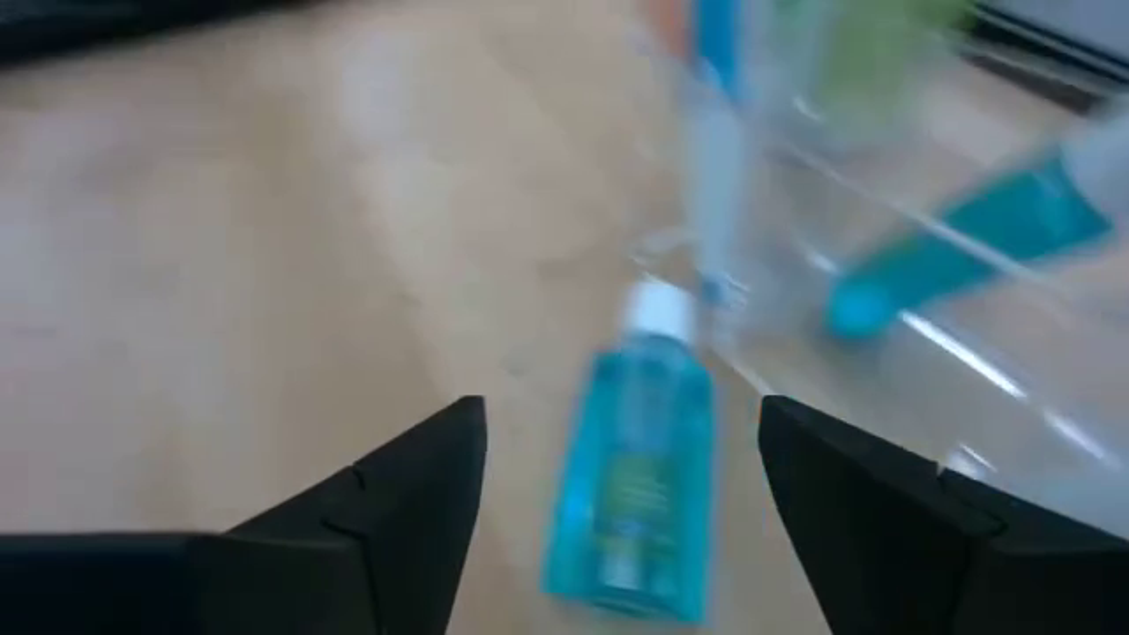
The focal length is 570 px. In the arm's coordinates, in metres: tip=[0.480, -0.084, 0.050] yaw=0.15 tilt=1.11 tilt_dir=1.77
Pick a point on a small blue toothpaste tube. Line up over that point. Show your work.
Small blue toothpaste tube: at (628, 475)
Where the gripper would land: (625, 497)
Error right in the image ≈ 0.002 m
Error up in the image ≈ 0.005 m
Image right, in the arm's axes = (cos(yaw), sin(yaw)) = (cos(0.15), sin(0.15)) = (0.989, 0.149)
Image up, in the arm's axes = (-sin(yaw), cos(yaw)) = (-0.149, 0.989)
Move = error right · image right + error up · image up = 0.002 · (0.989, 0.149) + 0.005 · (-0.149, 0.989) = (0.001, 0.005) m
Target = tip + move = (0.480, -0.084) + (0.001, 0.005) = (0.481, -0.079) m
Distance to move = √(0.001² + 0.005²) = 0.005 m
Lined up before moving (within 0.02 m)? 0.005 < 0.02, so yes
